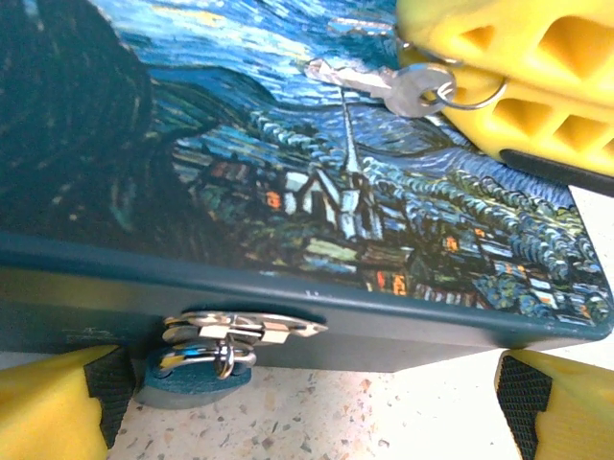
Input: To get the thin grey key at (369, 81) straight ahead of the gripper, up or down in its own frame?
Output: It's up.
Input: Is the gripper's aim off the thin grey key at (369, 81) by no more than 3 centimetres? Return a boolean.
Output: false
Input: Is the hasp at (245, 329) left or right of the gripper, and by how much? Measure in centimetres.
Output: Roughly 1.1 centimetres left for the hasp at (245, 329).
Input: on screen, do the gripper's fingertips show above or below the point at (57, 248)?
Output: In the 2D image, the gripper's fingertips are below the point at (57, 248).
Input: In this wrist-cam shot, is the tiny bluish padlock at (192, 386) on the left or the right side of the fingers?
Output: Should be left.
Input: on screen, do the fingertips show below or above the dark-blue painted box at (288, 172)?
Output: In the shot, the fingertips are below the dark-blue painted box at (288, 172).
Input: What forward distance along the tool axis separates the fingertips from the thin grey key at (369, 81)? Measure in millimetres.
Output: 13 millimetres forward.
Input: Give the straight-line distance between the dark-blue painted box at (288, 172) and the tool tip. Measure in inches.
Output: I estimate 2.2 inches.
